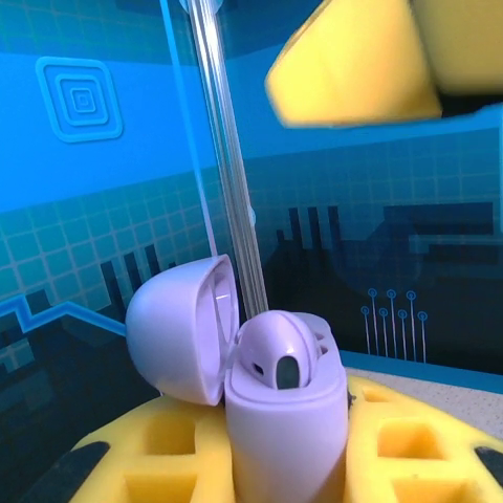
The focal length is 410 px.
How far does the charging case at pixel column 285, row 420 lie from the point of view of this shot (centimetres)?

It's 5.8 cm away.

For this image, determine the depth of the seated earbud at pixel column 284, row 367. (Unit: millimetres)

The camera is 62 mm from the seated earbud at pixel column 284, row 367.

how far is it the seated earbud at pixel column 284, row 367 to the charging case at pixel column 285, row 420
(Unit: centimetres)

They're about 0.8 cm apart.

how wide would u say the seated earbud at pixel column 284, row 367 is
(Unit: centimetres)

I'd put it at 1.3 cm.

